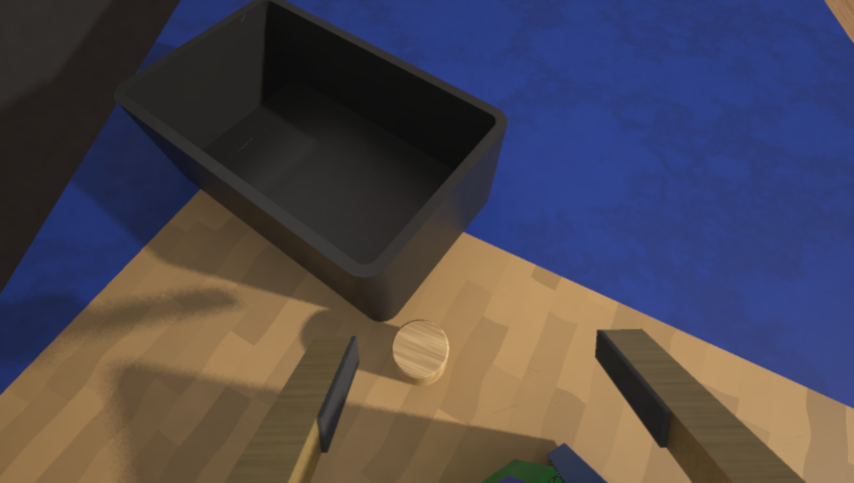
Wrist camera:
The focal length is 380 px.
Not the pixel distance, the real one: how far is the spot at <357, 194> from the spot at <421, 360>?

127 mm.

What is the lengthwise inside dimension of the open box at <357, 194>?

187 mm.

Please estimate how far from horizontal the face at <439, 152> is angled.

90°.

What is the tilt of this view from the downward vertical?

27°.

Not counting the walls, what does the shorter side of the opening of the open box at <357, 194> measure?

112 mm.

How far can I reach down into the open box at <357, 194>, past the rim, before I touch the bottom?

65 mm.

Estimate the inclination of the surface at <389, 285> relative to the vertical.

0°.

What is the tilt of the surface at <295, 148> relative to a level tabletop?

0°.

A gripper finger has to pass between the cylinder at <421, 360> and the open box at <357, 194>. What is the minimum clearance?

15 mm.

